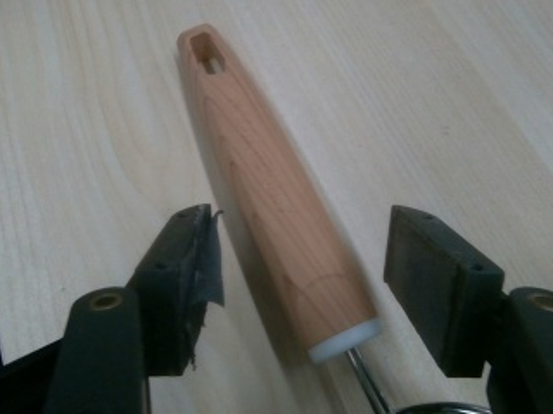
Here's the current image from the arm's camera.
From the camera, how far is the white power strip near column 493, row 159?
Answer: This image doesn't seem to have a white power strip in it.
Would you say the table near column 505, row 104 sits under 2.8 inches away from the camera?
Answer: Nope.
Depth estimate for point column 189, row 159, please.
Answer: 5.1 inches.
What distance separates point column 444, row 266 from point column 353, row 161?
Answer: 2.6 inches.
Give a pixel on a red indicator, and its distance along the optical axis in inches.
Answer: I don't see a red indicator.
